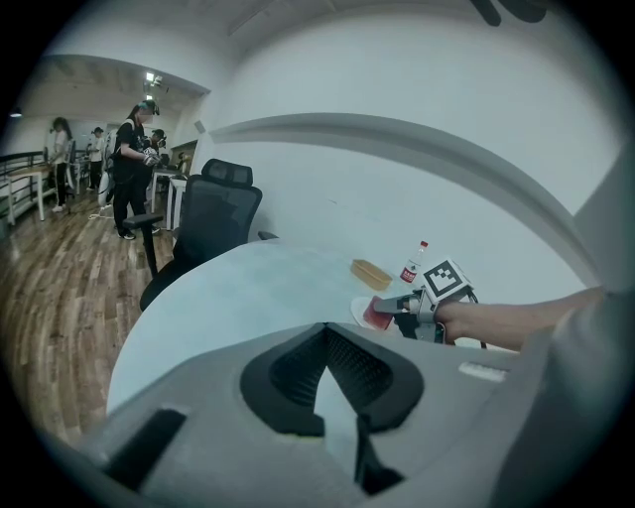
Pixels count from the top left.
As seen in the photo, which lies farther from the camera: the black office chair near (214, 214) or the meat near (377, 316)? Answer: The black office chair.
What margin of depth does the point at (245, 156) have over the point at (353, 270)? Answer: 76.6cm.
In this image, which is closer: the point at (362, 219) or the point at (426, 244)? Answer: The point at (426, 244).
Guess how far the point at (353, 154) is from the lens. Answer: 82.5cm.
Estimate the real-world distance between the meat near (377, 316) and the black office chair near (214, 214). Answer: 107.2cm.
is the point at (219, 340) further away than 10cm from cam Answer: Yes.
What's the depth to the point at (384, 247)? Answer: 81.0cm.
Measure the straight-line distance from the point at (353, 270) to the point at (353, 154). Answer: 73.1cm.
